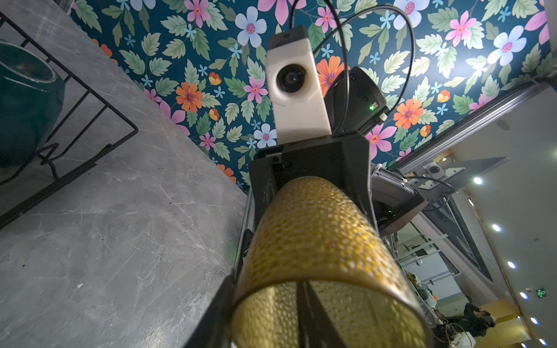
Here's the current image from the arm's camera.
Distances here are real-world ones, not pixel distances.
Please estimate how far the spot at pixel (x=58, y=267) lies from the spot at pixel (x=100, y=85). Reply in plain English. Looks like 0.394 m.
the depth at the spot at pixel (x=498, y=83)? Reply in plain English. Approximately 0.583 m.
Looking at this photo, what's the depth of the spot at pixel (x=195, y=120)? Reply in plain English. Estimated at 0.666 m.
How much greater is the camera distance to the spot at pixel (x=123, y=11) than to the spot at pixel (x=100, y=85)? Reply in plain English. Just about 0.081 m.
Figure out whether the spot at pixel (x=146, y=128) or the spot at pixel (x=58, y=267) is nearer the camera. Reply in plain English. It's the spot at pixel (x=58, y=267).
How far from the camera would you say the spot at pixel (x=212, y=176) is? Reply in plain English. Roughly 0.606 m from the viewpoint.
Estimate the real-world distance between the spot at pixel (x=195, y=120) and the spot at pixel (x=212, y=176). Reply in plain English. ~0.204 m
